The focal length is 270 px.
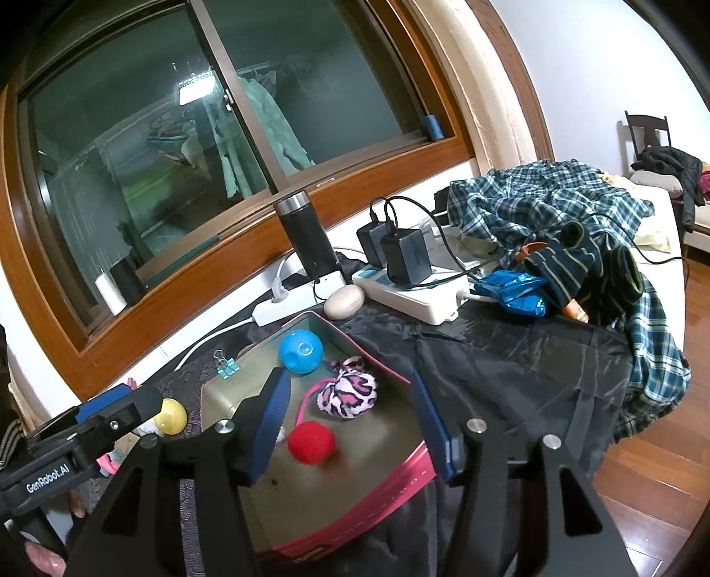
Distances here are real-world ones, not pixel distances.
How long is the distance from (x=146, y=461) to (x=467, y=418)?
3.98 inches

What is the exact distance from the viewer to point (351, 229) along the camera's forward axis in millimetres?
754

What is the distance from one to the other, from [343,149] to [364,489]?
3.189ft

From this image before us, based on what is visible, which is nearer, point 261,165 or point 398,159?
point 261,165

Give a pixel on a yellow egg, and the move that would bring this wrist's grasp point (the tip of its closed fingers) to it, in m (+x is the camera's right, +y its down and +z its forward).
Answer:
(171,416), offset (-0.247, 0.120, 0.165)

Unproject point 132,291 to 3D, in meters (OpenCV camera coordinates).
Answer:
(-0.495, -0.026, 0.477)

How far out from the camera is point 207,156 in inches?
29.73

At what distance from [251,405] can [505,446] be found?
0.09 metres

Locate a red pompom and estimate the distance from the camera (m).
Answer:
(311, 443), 0.201 m

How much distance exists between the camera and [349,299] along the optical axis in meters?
0.40

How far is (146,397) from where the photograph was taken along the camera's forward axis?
118mm

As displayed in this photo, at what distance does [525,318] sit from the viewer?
25.3cm

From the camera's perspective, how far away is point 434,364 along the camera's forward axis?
264 mm

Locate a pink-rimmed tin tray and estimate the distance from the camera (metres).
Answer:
[417, 462], 0.135 metres

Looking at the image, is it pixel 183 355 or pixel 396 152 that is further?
pixel 396 152

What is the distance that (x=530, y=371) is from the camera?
200 millimetres

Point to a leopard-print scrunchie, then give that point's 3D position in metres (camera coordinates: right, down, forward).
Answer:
(349,392), at (0.000, 0.076, 0.224)

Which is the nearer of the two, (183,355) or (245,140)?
(183,355)

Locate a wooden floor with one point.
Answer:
(656,452)

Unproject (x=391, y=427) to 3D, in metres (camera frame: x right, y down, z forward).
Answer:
(0.037, 0.109, 0.219)

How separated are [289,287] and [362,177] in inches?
15.37

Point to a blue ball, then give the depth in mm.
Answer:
(301, 349), 302 mm

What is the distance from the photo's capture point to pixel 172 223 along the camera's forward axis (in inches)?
29.41
